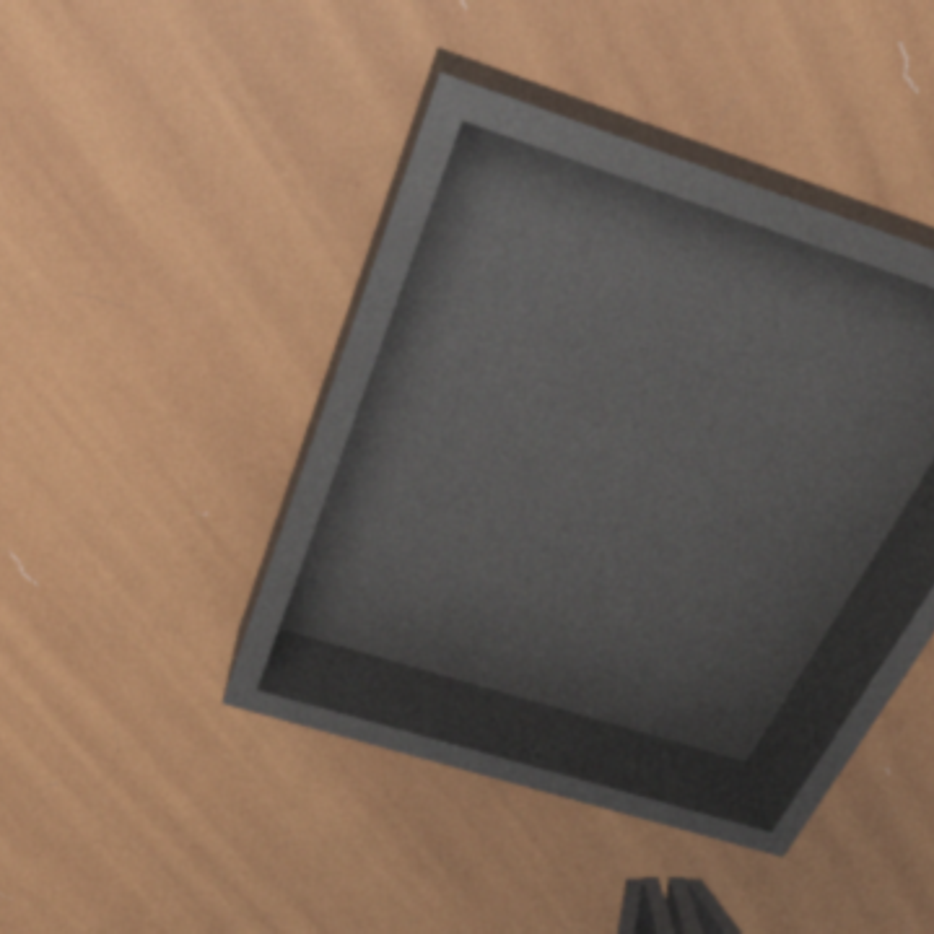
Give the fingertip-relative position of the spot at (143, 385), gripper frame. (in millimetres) Left 70 mm, up 11 mm, forward 111 mm
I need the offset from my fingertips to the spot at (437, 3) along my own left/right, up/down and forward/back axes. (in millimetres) Left 19 mm, up 74 mm, forward 109 mm
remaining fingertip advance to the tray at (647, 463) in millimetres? 107 mm
